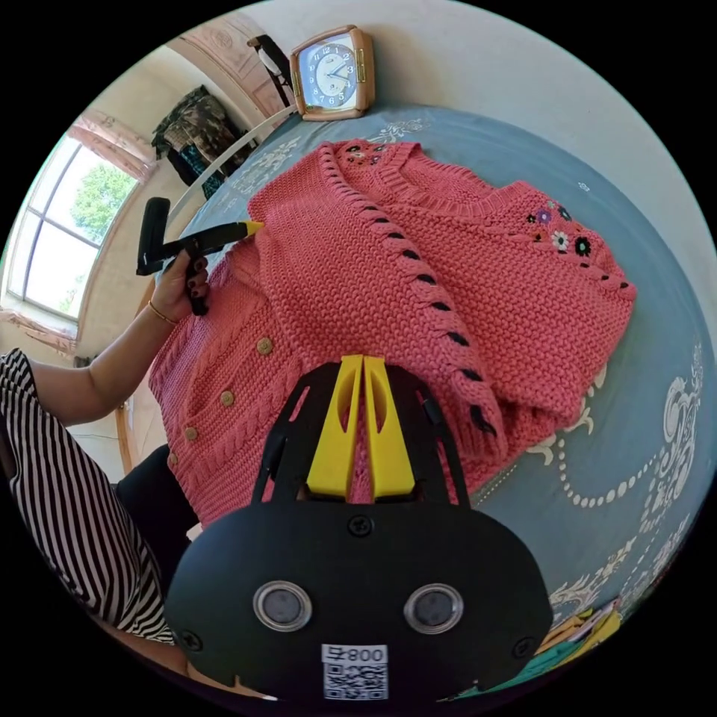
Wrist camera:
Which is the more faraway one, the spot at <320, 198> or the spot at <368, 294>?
The spot at <320, 198>, by depth.
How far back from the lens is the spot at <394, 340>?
The spot at <394, 340> sits about 0.157 m away.
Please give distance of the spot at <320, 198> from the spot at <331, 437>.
That's roughly 0.295 m.
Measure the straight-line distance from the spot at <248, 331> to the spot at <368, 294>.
They're about 0.176 m apart.
